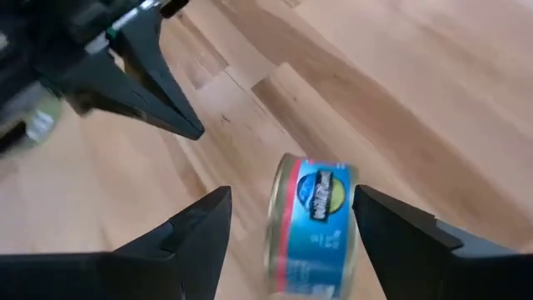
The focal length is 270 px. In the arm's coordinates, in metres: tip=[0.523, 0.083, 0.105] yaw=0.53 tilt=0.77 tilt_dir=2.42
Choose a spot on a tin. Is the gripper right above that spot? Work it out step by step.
Tin: at (312, 220)
Going straight down, the gripper lands at: (308, 205)
Error right in the image: about 0.001 m
Error up in the image: about -0.008 m
Image right, in the arm's axes = (cos(yaw), sin(yaw)) = (cos(0.53), sin(0.53)) = (0.863, 0.506)
Image up, in the arm's axes = (-sin(yaw), cos(yaw)) = (-0.506, 0.863)
Move = error right * image right + error up * image up = 0.001 * (0.863, 0.506) + (-0.008) * (-0.506, 0.863) = (0.005, -0.006) m
New position = tip + move = (0.523, 0.083) + (0.005, -0.006) = (0.528, 0.077) m
Distance to move = sqrt(0.005^2 + (-0.006)^2) = 0.008 m
Lined up (within 0.02 m)? 0.008 < 0.02, so yes
